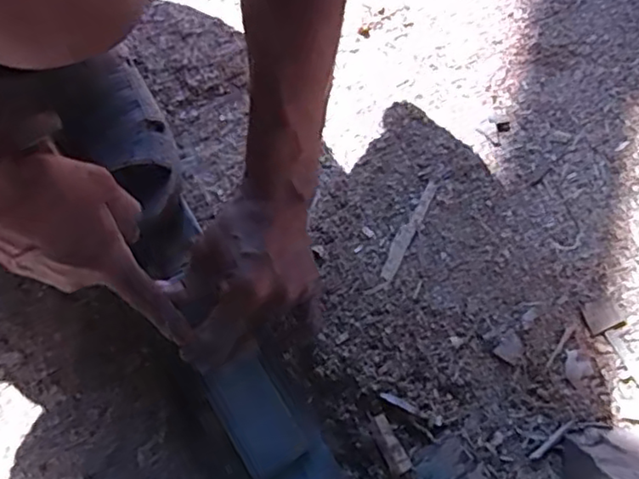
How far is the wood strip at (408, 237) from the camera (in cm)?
58.9
